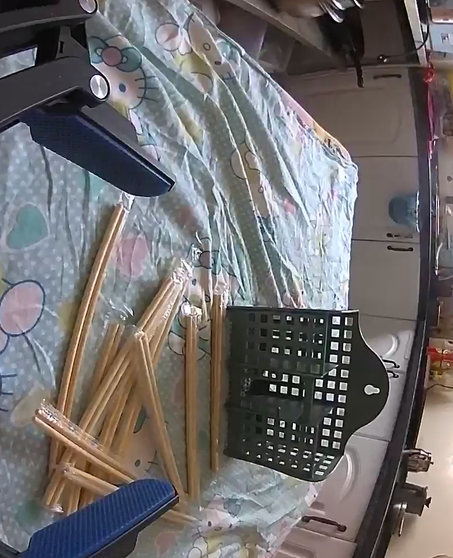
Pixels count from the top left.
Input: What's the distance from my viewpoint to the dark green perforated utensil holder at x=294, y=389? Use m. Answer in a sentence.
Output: Along the camera's viewing axis, the dark green perforated utensil holder at x=294, y=389 is 0.32 meters out.
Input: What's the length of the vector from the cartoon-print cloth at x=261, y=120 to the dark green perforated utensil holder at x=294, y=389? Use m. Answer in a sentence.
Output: The distance of the cartoon-print cloth at x=261, y=120 from the dark green perforated utensil holder at x=294, y=389 is about 0.31 meters.
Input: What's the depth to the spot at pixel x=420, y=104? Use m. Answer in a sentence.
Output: The depth of the spot at pixel x=420, y=104 is 1.19 meters.
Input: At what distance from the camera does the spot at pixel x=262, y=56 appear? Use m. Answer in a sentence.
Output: The depth at the spot at pixel x=262, y=56 is 0.99 meters.
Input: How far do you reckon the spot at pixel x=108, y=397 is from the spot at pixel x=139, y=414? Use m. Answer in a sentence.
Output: Taking depth into account, the spot at pixel x=108, y=397 and the spot at pixel x=139, y=414 are 0.05 meters apart.
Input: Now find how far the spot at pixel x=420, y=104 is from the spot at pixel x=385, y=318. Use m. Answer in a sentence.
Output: Between the spot at pixel x=385, y=318 and the spot at pixel x=420, y=104, the distance is 1.09 meters.
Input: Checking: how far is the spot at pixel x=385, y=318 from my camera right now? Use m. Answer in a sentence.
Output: The spot at pixel x=385, y=318 is at a depth of 1.65 meters.
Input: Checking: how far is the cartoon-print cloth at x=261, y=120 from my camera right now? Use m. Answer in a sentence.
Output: Relative to the camera, the cartoon-print cloth at x=261, y=120 sits at a depth of 0.38 meters.
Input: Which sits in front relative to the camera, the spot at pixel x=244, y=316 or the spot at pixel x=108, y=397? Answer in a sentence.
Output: Between the spot at pixel x=244, y=316 and the spot at pixel x=108, y=397, the one closer to the camera is the spot at pixel x=108, y=397.
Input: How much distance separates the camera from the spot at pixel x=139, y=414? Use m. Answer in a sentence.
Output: Relative to the camera, the spot at pixel x=139, y=414 sits at a depth of 0.26 meters.
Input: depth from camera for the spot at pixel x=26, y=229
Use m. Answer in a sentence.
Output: The range from the camera to the spot at pixel x=26, y=229 is 0.18 meters.
